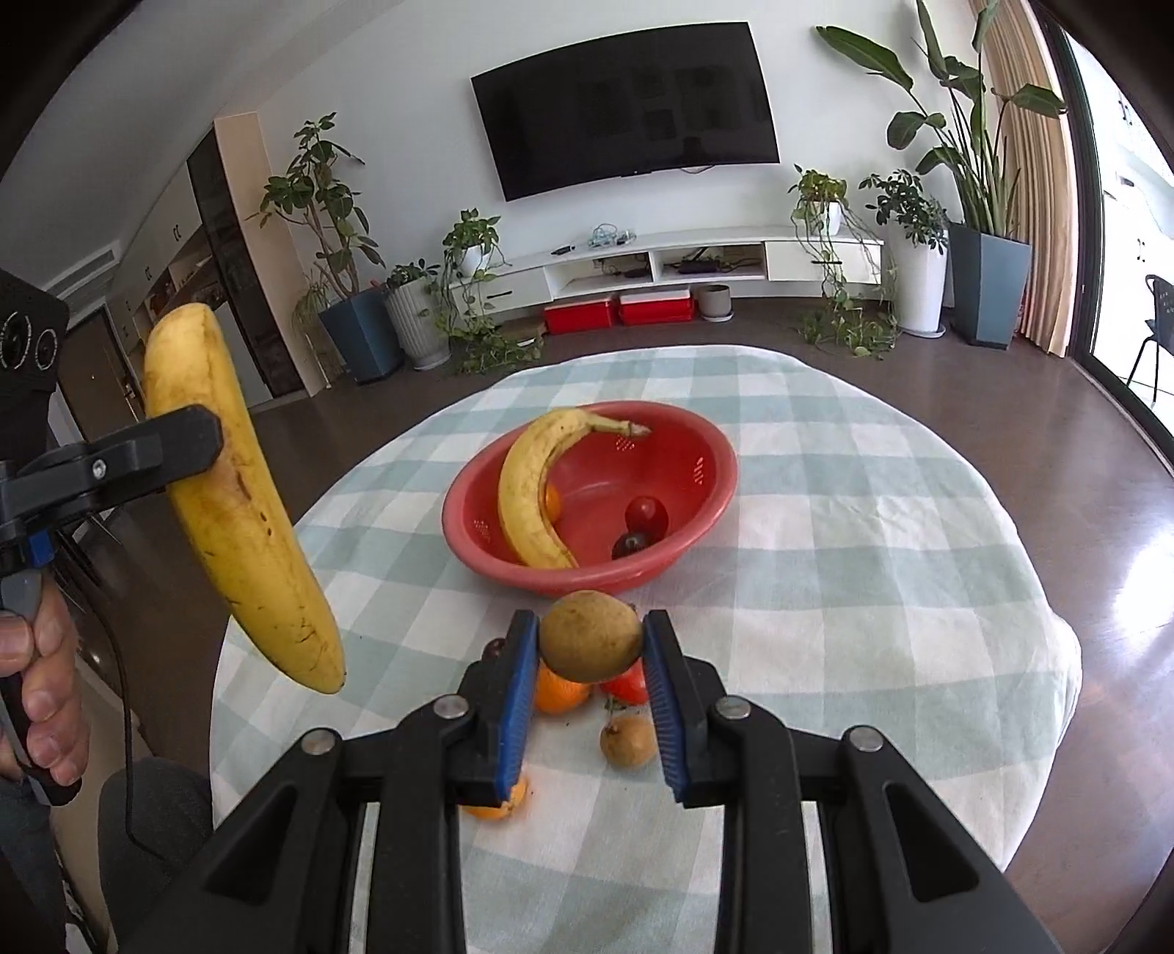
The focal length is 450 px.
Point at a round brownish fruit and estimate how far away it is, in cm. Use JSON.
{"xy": [588, 637], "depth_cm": 10.7}
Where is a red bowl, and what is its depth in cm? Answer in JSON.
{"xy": [687, 465], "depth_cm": 31.5}
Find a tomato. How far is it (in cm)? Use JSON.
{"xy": [629, 687], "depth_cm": 20.4}
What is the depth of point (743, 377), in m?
0.461
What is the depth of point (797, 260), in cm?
148.6
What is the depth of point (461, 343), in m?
2.253
